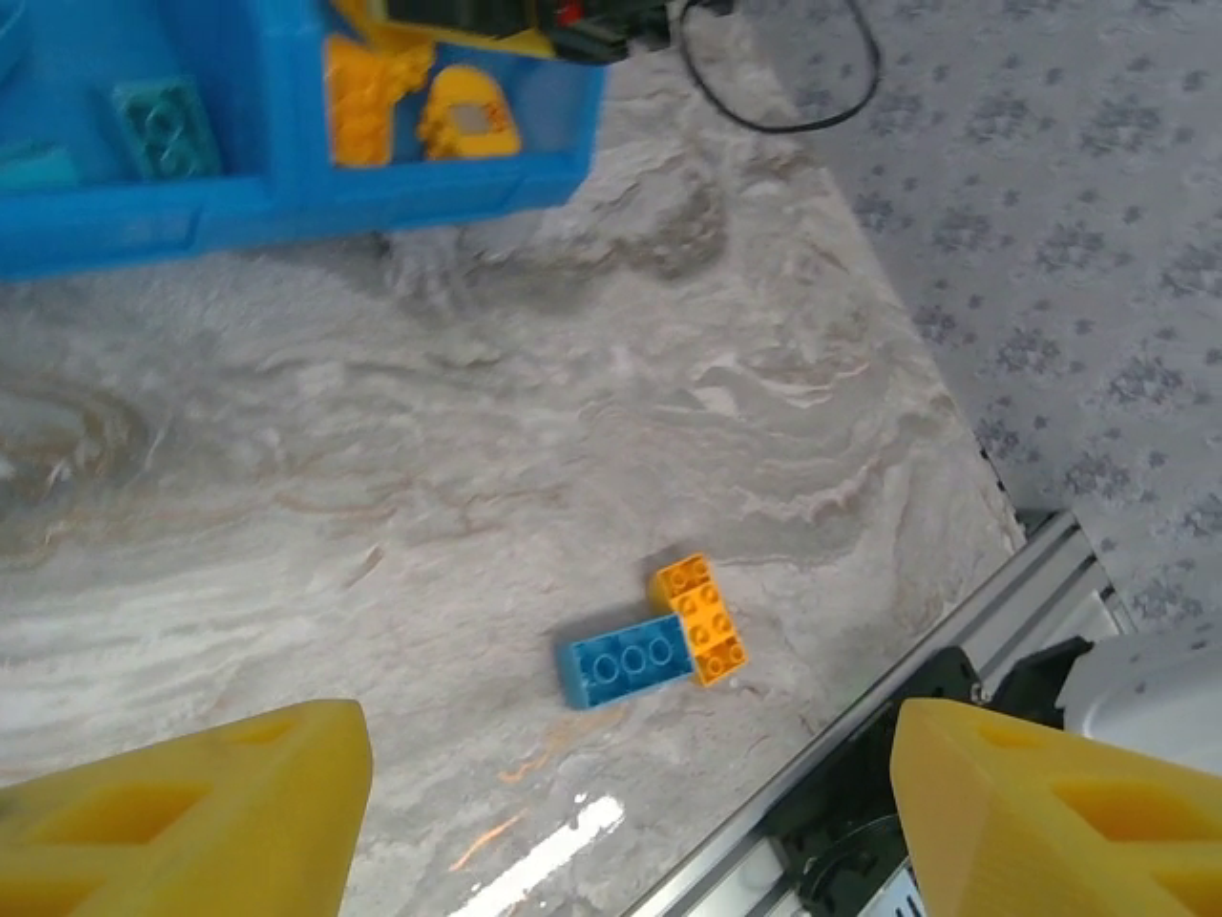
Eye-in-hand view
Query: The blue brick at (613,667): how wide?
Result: 31mm
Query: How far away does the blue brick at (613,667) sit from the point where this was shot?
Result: 358mm
